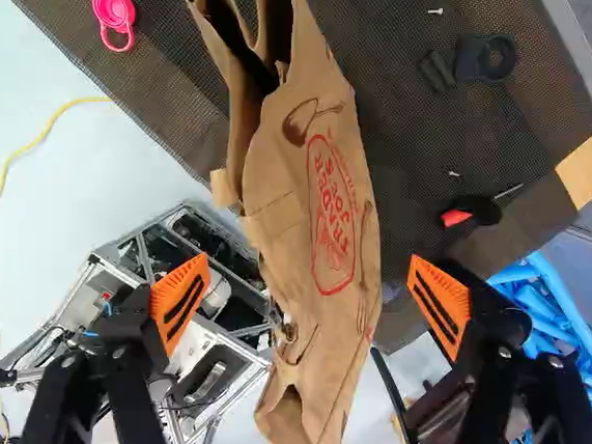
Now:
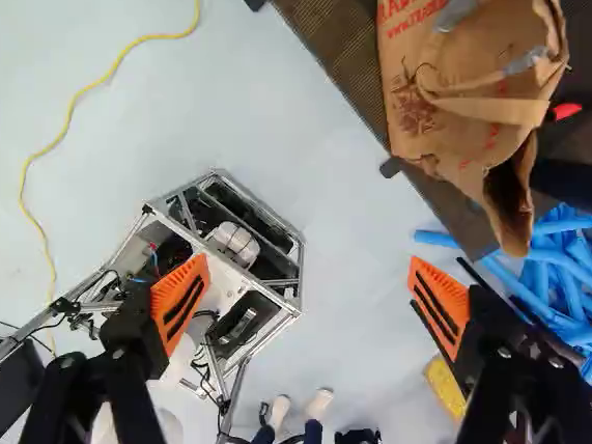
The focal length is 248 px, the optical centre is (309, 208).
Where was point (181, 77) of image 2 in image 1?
[116, 138]
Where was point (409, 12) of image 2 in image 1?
hidden
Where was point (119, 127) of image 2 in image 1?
[54, 188]
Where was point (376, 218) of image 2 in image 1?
hidden
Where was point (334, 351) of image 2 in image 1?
hidden
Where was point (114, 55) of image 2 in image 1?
[45, 118]
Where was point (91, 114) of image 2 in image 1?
[24, 176]
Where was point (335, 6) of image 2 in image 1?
[204, 127]
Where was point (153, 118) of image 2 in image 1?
[89, 179]
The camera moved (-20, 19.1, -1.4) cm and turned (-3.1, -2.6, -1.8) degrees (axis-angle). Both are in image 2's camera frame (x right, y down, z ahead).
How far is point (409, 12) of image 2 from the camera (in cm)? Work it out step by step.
Same point in image 1: hidden, so can't triangulate
Depth by eye ≈ 35.3 cm
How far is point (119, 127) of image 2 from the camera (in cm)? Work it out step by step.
Same point in image 1: (54, 188)
Lens distortion: too large to triangulate
Depth by eye ≈ 112.3 cm
